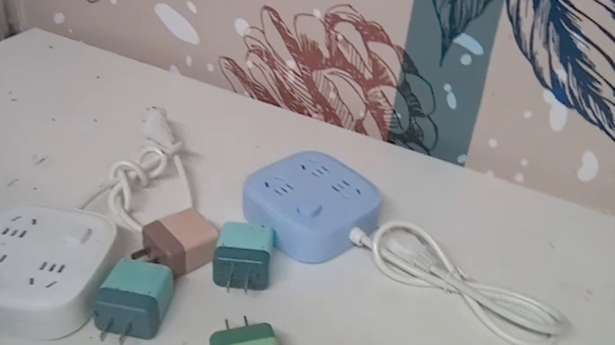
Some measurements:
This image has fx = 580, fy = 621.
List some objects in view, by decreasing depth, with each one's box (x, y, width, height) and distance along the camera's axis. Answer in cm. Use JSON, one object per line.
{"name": "white cable", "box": [78, 107, 117, 126], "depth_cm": 56.9}
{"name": "blue power strip", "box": [243, 151, 139, 112], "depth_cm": 46.6}
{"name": "teal charger", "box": [212, 222, 63, 69], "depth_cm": 42.3}
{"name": "teal charger", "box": [93, 259, 81, 82], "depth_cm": 37.9}

